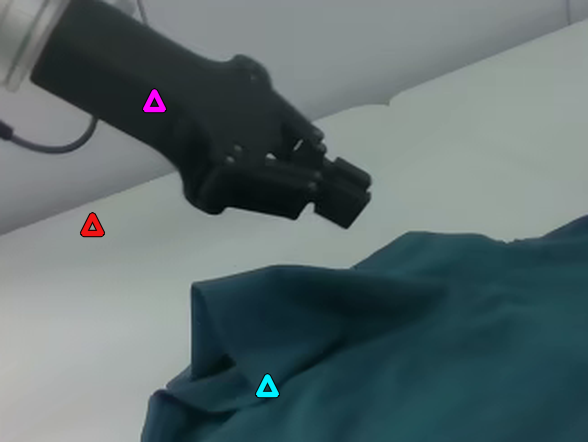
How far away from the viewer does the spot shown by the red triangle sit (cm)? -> 83.0cm
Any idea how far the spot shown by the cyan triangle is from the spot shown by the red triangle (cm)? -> 31.4cm
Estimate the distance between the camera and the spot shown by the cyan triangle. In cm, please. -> 56.0cm
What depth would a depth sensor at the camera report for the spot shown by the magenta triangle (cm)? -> 49.5cm
